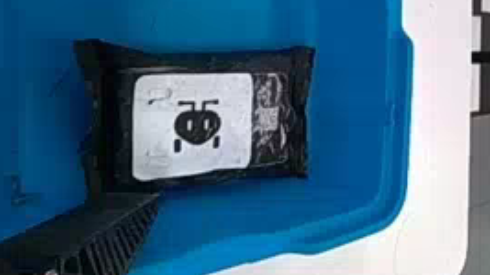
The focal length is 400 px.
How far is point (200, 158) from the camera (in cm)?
21.1
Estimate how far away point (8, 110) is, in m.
0.190
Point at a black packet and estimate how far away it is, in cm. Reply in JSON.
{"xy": [199, 114], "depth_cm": 21.0}
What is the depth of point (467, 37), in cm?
40.0
